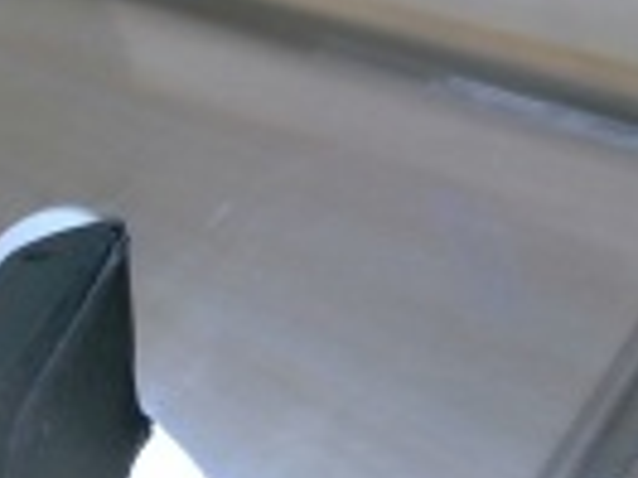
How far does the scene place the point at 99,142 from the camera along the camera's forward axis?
0.30 meters

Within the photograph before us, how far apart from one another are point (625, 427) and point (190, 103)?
156mm

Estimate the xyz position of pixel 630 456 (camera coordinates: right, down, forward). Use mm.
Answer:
(56, 39, 188)

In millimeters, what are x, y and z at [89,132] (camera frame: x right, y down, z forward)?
(-65, -30, 301)

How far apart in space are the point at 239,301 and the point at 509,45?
96 millimetres

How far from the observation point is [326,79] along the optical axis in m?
0.28

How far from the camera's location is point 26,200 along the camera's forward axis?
0.950 ft

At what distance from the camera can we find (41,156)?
0.30 metres

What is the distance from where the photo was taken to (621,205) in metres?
0.22

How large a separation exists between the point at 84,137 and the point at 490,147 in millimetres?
119

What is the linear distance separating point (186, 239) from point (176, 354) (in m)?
0.04

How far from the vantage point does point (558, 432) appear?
195 mm

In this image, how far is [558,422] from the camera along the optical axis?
0.644 feet

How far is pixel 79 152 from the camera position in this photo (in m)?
0.30

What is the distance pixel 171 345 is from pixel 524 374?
8.1cm

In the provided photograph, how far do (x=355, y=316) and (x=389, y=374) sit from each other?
0.02 metres

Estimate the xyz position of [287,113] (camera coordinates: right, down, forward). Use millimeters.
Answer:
(-8, -33, 278)

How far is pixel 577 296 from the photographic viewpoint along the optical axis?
0.21 m
